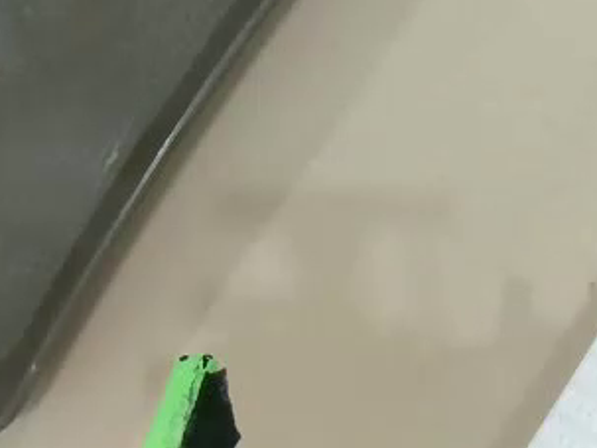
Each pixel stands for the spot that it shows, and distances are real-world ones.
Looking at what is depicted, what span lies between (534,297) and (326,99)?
0.10 meters

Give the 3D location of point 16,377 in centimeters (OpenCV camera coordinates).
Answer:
(-10.4, 5.6, 24.4)

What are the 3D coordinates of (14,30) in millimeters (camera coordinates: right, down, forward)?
(-110, -71, 252)

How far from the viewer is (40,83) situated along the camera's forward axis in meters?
0.25

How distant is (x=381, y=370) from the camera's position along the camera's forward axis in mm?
245

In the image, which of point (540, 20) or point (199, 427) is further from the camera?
point (540, 20)

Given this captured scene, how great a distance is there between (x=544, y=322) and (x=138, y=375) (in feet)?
0.48

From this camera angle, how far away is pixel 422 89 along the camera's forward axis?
0.25m

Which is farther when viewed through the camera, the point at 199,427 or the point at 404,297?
the point at 404,297

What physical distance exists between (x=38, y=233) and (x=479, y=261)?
0.16m

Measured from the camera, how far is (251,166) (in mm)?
250

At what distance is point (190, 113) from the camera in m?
0.25

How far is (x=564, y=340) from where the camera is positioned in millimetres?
244

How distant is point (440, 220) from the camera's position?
0.810 feet

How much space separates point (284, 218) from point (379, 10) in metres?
0.08

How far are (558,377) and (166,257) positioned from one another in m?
0.15

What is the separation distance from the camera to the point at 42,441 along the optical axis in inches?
9.78

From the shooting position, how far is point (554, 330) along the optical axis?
0.800 feet

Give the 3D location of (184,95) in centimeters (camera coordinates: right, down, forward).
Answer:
(-4.1, -4.5, 24.9)

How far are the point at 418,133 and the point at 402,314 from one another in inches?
2.53
